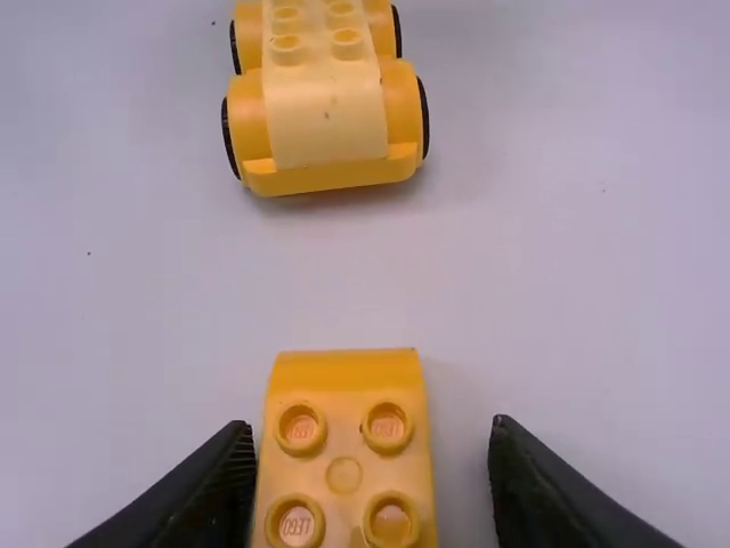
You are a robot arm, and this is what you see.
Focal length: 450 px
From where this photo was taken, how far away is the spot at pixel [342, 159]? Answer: 12.4 cm
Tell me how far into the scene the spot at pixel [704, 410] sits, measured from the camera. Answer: 10.3 cm
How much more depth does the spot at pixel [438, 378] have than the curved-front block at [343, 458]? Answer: 3.1 cm
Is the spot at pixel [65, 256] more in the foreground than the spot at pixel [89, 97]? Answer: yes
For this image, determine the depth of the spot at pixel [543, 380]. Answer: 10.8 cm
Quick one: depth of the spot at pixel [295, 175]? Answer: 12.6 cm
